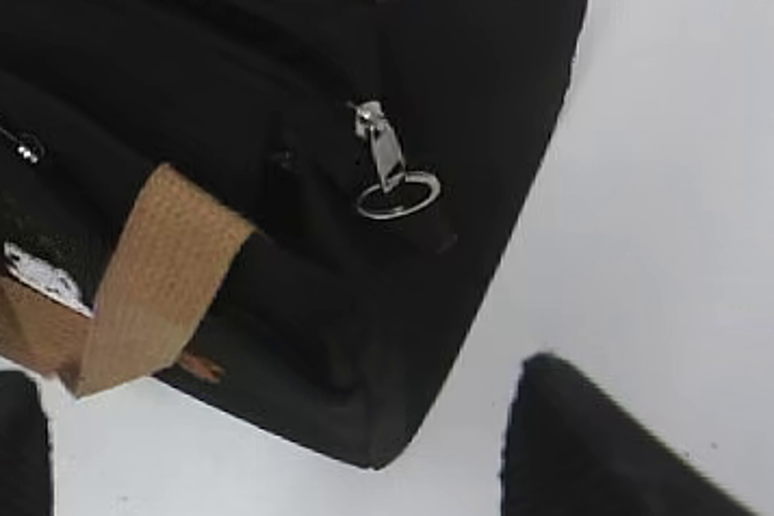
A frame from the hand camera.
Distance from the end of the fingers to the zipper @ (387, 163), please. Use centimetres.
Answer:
14.4 centimetres
